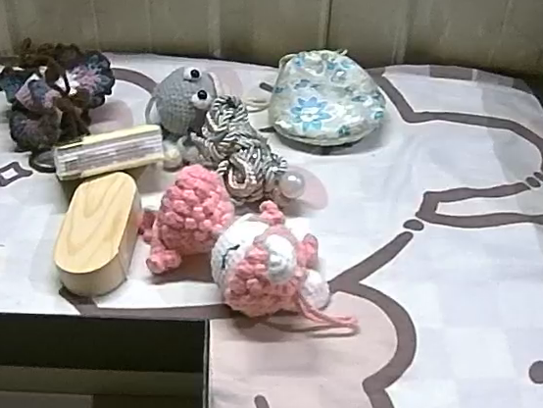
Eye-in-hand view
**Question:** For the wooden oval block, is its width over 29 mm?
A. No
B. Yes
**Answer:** B.

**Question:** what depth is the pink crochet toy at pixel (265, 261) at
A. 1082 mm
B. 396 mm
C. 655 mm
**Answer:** B.

